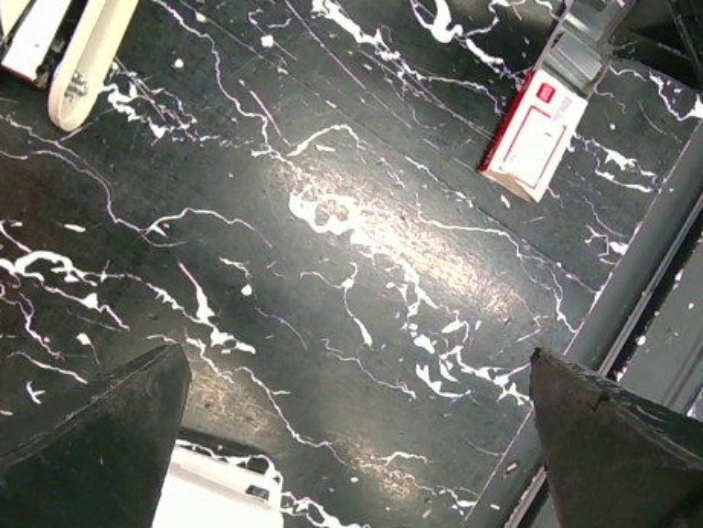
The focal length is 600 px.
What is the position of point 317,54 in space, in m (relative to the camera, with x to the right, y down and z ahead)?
(-0.019, -0.116, 0.334)

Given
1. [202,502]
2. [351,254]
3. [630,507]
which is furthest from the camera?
[351,254]

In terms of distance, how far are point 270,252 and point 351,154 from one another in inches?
2.84

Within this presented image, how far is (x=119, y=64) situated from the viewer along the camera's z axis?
12.33 inches

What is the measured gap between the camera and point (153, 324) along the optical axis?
327 mm

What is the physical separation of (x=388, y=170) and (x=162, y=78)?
0.432 ft

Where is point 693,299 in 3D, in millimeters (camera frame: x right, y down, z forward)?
(232, 24, 397)

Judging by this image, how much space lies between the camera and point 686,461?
3.07 inches

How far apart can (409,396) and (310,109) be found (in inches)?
7.03

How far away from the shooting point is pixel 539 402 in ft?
0.457

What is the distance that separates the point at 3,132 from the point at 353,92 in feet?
0.600

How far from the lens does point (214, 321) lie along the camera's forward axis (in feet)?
1.094

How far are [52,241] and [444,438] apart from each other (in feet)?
0.829

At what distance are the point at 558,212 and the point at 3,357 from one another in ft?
1.080

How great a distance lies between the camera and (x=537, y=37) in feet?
1.179

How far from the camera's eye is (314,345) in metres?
0.346

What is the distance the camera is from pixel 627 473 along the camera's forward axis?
0.092 meters

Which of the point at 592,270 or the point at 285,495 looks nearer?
the point at 285,495

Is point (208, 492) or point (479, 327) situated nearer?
point (208, 492)

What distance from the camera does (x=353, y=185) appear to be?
34.3cm

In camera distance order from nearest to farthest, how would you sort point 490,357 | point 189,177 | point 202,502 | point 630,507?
point 630,507
point 202,502
point 189,177
point 490,357

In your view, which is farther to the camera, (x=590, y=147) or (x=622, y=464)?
(x=590, y=147)

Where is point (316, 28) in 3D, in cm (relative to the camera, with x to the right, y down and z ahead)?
(-1.9, -13.0, 33.2)
